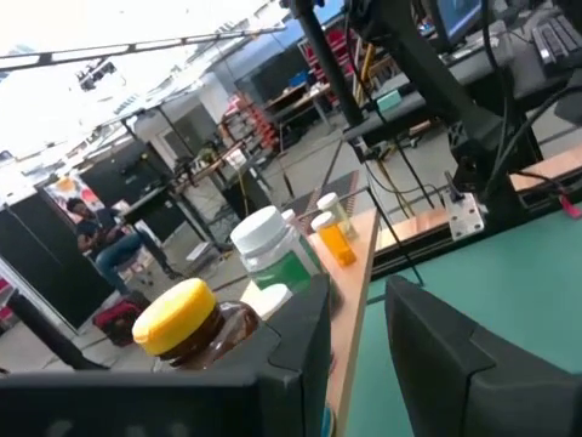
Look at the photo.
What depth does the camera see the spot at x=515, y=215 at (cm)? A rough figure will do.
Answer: 55 cm.
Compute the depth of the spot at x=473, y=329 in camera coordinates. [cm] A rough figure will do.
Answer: 7 cm.
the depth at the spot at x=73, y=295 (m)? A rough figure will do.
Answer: 4.36 m.
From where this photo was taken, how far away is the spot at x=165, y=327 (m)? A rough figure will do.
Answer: 0.21 m.
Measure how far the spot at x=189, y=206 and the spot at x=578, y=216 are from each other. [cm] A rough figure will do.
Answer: 410 cm.
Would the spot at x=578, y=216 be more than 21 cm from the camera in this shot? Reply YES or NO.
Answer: YES.
